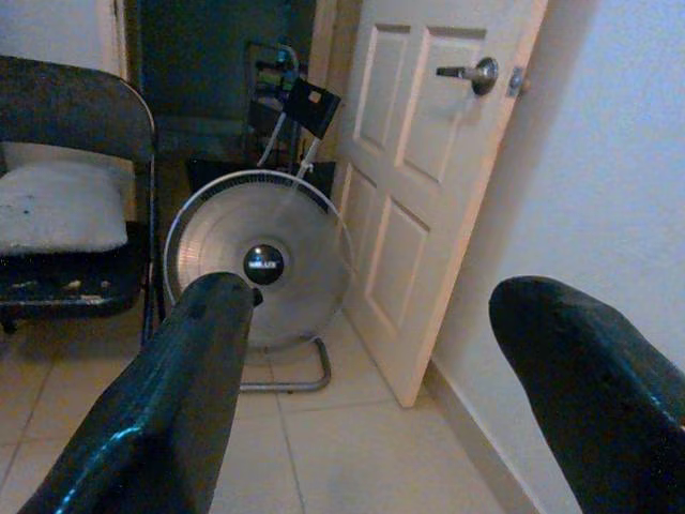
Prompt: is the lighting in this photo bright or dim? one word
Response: dim

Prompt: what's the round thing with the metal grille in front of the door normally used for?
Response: it's a fan, used to blow air around and keep people cool.

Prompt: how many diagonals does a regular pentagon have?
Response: a pentagon has five diagonals.

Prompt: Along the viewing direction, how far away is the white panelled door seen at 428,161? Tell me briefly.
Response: 96.6 centimeters.

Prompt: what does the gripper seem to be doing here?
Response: unclear, it's open and holding nothing

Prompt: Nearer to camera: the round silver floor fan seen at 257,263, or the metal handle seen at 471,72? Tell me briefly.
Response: the metal handle

